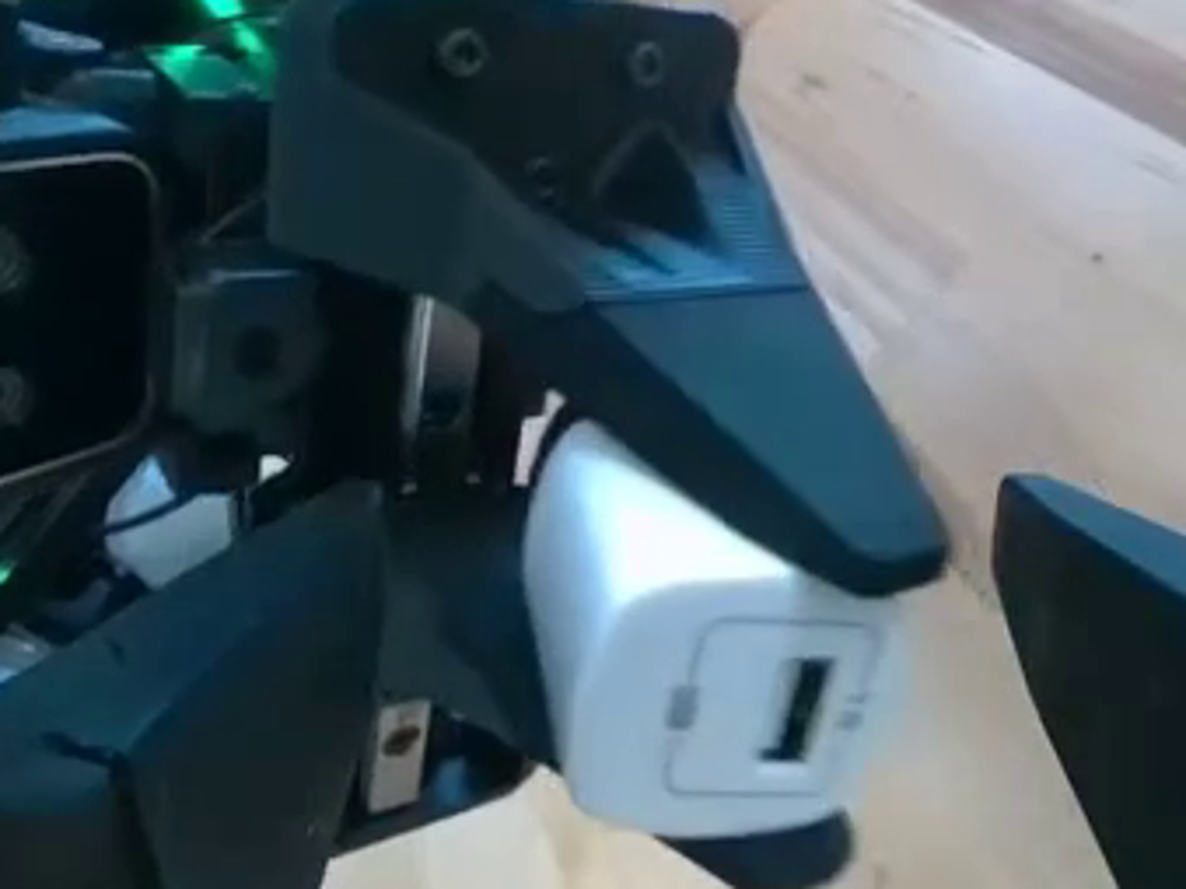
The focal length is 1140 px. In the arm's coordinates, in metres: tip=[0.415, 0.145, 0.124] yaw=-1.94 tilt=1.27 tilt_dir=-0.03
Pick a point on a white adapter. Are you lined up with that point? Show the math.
White adapter: pixel (718, 663)
Going straight down, the gripper lands at: (717, 518)
Error right in the picture ~ 0.001 m
Error up in the picture ~ -0.017 m
Picture right, in the arm's axes = (cos(yaw), sin(yaw)) = (cos(-1.94), sin(-1.94)) = (-0.361, -0.933)
Picture up, in the arm's axes = (-sin(yaw), cos(yaw)) = (0.933, -0.361)
Move = error right * picture right + error up * picture up = 0.001 * (-0.361, -0.933) + (-0.017) * (0.933, -0.361) = (-0.016, 0.005) m
Target = tip + move = (0.415, 0.145) + (-0.016, 0.005) = (0.399, 0.150) m
Distance to move = sqrt((-0.016)**2 + 0.005**2) = 0.017 m
Lined up (within 0.02 m)? 0.017 < 0.02, so yes
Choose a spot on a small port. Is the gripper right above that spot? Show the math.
Small port: pixel (813, 670)
Going straight down, the gripper lands at: (717, 518)
Error right in the picture ~ 0.006 m
Error up in the picture ~ -0.016 m
Picture right, in the arm's axes = (cos(yaw), sin(yaw)) = (cos(-1.94), sin(-1.94)) = (-0.361, -0.933)
Picture up, in the arm's axes = (-sin(yaw), cos(yaw)) = (0.933, -0.361)
Move = error right * picture right + error up * picture up = 0.006 * (-0.361, -0.933) + (-0.016) * (0.933, -0.361) = (-0.017, 0.000) m
Target = tip + move = (0.415, 0.145) + (-0.017, 0.000) = (0.398, 0.145) m
Distance to move = sqrt((-0.017)**2 + 0.000**2) = 0.017 m
Lined up (within 0.02 m)? 0.017 < 0.02, so yes
